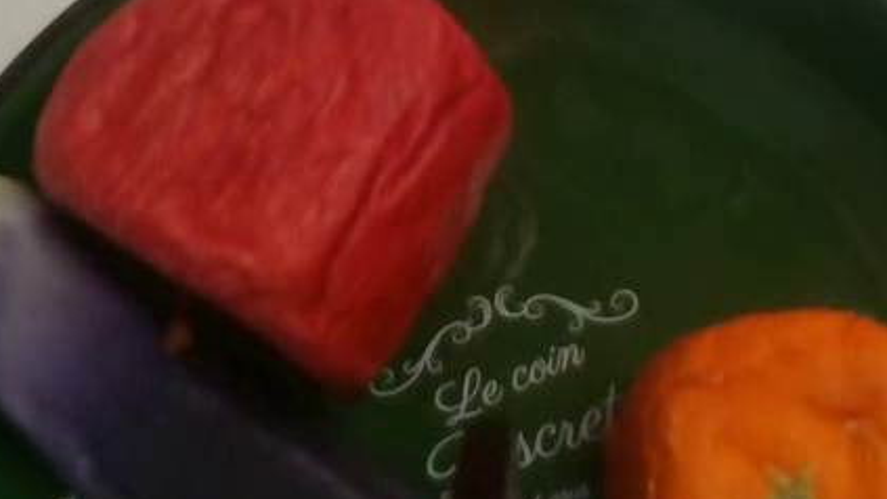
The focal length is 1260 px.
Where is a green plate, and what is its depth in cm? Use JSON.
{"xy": [762, 120], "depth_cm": 24.3}
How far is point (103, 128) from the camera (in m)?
0.19
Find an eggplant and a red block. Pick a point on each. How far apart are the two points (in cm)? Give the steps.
Eggplant: at (193, 476), depth ≈ 20.0 cm
Red block: at (284, 126), depth ≈ 19.1 cm
Gap in the image plane ≈ 5.7 cm
Depth gap = 20.0 - 19.1 = 0.9 cm
Total distance = √(gap in the image plane² + depth gap²) = √(5.7² + 0.9²) = 5.8 cm
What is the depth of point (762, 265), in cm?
24.1
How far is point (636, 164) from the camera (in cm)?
24.7
